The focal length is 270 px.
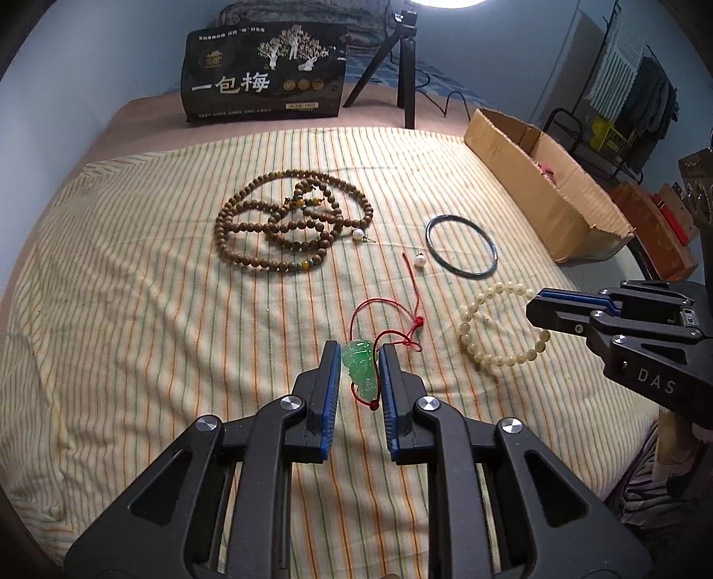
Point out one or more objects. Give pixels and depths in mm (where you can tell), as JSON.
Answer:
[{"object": "red cord", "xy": [419, 322]}, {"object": "green pendant", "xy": [360, 367]}, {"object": "bracelet", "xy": [490, 329]}, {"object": "striped sheet", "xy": [133, 311], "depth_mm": 144}]

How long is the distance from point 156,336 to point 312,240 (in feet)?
0.436

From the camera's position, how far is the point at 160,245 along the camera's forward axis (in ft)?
0.579

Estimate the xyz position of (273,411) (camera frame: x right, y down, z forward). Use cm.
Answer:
(-2.4, 3.8, 7.0)

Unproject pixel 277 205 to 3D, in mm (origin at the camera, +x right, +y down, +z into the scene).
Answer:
(-66, -62, 215)

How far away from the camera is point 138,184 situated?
21.1 centimetres

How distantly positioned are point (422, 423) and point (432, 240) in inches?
6.95

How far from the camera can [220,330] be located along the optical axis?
0.503 feet

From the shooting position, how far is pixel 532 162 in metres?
0.238

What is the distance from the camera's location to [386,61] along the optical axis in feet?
2.752

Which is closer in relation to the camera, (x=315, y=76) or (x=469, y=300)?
(x=469, y=300)

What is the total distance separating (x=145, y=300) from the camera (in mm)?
151

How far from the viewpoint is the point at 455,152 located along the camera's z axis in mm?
337

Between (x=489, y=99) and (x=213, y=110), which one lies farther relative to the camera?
(x=489, y=99)

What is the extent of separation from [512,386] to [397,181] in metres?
0.216

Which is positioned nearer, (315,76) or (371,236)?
(371,236)

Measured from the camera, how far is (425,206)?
0.248 meters

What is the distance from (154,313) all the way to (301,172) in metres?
0.182
